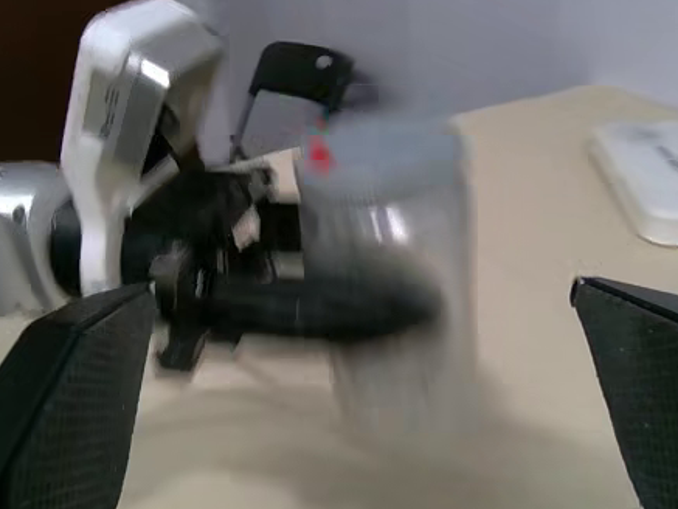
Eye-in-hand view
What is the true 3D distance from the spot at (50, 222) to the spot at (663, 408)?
~8.6 inches

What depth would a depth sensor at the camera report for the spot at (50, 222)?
~9.1 inches

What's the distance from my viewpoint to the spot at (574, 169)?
~23.3 inches

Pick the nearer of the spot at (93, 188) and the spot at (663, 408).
the spot at (663, 408)

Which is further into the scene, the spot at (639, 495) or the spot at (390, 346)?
the spot at (390, 346)

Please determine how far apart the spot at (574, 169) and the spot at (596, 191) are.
~2.0 inches

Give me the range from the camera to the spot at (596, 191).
~21.6 inches

